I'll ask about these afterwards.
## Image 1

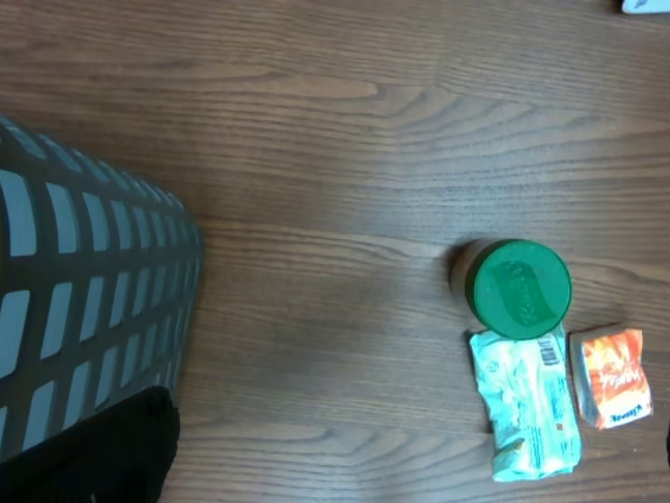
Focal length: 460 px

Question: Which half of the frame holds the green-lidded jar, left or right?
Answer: right

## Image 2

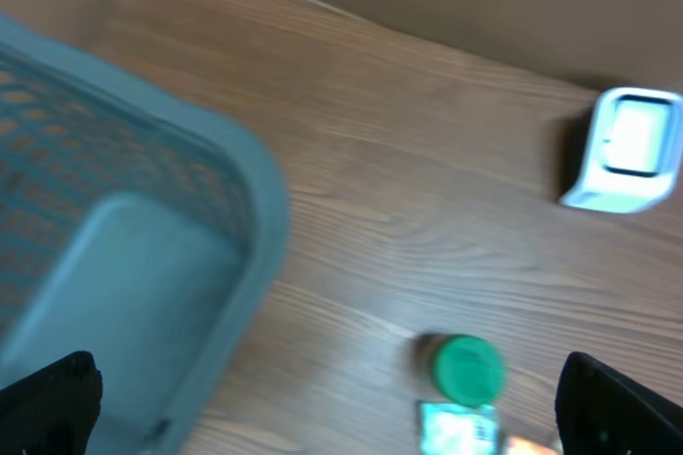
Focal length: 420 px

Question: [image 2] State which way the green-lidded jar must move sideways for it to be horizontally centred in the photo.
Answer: left

